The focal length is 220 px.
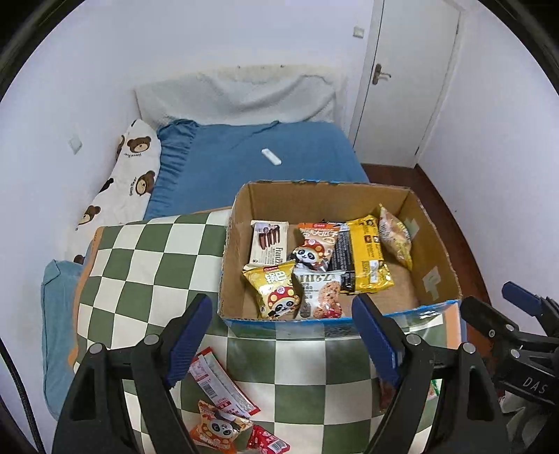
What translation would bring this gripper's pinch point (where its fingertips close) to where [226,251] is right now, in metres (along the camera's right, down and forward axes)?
(-0.072, -0.013, 0.146)

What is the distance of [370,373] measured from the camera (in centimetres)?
26.8

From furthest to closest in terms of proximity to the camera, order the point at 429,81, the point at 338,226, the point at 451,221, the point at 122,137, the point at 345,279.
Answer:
the point at 451,221 > the point at 429,81 > the point at 122,137 > the point at 338,226 > the point at 345,279

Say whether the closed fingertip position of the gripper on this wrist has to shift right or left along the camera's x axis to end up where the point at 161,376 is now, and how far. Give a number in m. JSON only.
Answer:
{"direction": "left", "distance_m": 0.041}

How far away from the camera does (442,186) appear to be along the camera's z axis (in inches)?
63.15

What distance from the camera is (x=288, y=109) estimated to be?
1341mm

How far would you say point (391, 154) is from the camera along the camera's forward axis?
1.83 m

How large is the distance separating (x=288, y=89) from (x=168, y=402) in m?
1.58

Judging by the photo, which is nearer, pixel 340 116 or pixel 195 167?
pixel 195 167

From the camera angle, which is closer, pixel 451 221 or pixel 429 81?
pixel 429 81

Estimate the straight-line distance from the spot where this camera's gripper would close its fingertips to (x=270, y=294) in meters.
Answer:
0.18

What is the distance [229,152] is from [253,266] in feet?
3.34

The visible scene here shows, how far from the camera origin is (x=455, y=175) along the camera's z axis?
4.605 feet

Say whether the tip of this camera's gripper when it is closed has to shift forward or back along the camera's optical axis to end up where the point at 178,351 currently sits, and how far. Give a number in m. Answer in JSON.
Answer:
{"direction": "back", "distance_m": 0.062}

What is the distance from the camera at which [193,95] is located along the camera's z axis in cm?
117.2

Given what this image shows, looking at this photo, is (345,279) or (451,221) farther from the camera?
(451,221)

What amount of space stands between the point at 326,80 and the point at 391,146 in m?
0.97

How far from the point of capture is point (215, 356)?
290mm

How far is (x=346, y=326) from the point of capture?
243 mm

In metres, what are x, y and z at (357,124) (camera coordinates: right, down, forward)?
(0.649, -0.940, 1.571)

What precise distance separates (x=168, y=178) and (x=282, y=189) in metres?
0.93

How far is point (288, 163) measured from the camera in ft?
3.70

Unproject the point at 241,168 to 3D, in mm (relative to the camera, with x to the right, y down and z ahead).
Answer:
(-211, -355, 1095)

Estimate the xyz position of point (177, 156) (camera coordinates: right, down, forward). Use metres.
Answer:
(-0.632, -0.481, 1.140)

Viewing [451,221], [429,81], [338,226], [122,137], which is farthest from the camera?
[451,221]

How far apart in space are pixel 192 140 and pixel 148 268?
1156 mm

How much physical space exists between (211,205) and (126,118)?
3.361 feet
